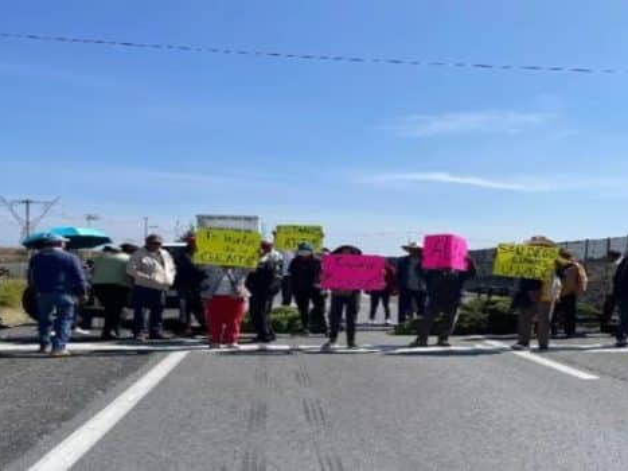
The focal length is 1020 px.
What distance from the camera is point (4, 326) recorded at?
2009cm

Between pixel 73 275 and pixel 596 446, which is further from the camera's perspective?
pixel 73 275

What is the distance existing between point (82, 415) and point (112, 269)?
7.44 m

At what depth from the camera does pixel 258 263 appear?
604 inches

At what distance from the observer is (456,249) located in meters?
15.2

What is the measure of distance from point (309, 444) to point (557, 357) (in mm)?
7113

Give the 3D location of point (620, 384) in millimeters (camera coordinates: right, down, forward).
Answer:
(3306, 1603, 10903)

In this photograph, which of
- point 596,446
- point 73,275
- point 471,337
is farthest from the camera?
point 471,337

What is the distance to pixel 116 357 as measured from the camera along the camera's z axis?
1338cm

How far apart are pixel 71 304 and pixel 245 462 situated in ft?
24.5

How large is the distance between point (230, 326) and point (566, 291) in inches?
223

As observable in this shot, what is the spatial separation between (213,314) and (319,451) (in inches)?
309

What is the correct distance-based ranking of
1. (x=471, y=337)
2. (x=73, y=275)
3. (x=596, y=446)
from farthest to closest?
(x=471, y=337)
(x=73, y=275)
(x=596, y=446)

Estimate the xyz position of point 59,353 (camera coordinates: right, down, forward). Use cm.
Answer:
(-332, 154, 1347)

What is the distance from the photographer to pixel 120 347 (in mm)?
14617

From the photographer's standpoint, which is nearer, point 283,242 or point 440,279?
point 440,279

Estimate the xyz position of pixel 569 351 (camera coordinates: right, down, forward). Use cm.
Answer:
(365, 166, 1447)

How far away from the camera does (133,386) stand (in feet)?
34.3

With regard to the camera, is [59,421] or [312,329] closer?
[59,421]

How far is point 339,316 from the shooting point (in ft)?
49.8

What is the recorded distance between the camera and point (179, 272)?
16.8 m

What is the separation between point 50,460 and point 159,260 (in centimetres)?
879

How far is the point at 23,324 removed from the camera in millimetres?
21925
